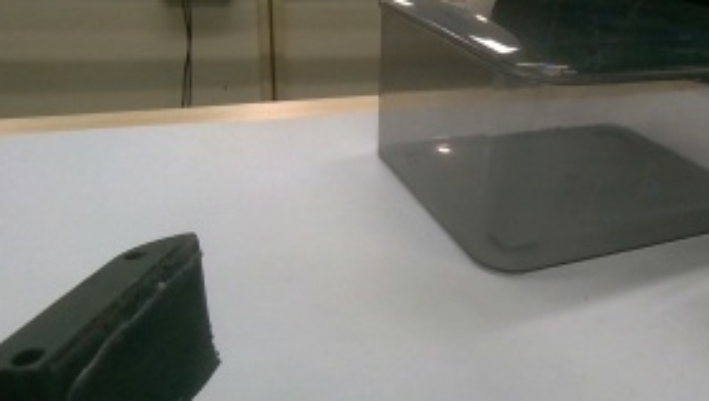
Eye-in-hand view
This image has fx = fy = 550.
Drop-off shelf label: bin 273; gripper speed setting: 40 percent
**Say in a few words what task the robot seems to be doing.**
Possibly reaching towards a clear container

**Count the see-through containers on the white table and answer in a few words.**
One see-through container

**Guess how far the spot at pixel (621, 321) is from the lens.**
22.7 centimeters.

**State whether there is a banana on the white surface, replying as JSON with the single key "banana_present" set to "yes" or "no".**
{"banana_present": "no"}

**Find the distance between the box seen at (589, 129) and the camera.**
22.4 centimeters.

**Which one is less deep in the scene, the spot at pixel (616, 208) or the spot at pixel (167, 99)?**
The spot at pixel (616, 208).

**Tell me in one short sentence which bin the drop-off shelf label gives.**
The drop-off shelf label gives bin 273.

